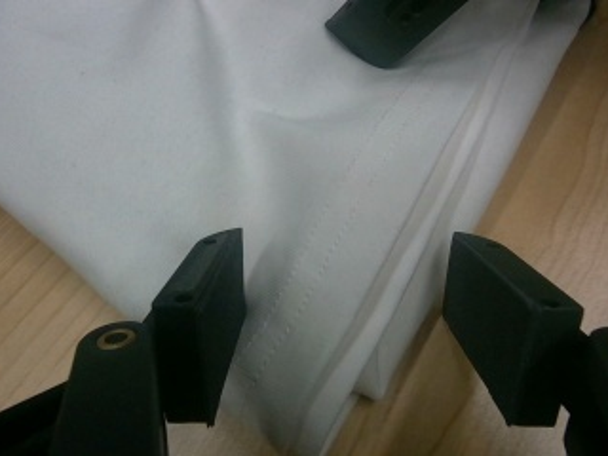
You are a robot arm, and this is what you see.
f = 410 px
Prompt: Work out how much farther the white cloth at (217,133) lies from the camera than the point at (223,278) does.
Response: 37 millimetres

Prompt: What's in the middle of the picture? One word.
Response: Cloth

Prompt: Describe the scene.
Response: A folded white cloth with stitched seams lies on a light brown wooden surface. Two dark gripper fingers reach in from the lower left and lower right, on either side of the cloth's edge. Another dark object, partly out of view, rests over the cloth at the top.

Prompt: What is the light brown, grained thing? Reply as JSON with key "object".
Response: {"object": "wooden surface"}

